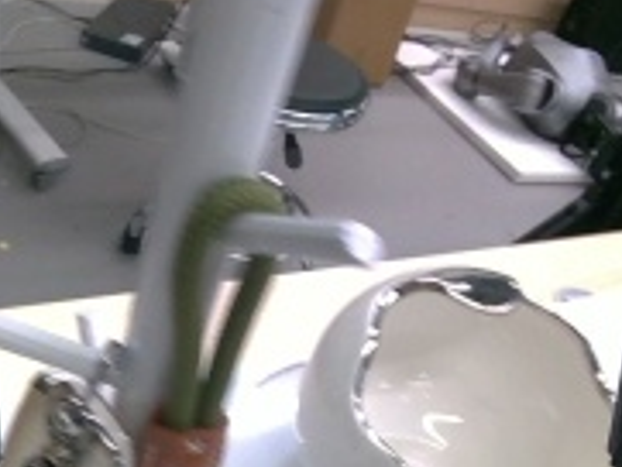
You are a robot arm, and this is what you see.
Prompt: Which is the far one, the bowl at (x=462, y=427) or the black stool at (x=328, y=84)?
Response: The black stool

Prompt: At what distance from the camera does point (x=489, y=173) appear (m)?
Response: Approx. 2.26 metres

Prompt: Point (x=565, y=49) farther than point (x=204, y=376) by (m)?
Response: Approx. 2.30 metres

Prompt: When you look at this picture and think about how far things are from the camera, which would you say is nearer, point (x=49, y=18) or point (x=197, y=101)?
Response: Point (x=197, y=101)

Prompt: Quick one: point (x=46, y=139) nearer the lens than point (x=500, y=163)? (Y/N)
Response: Y

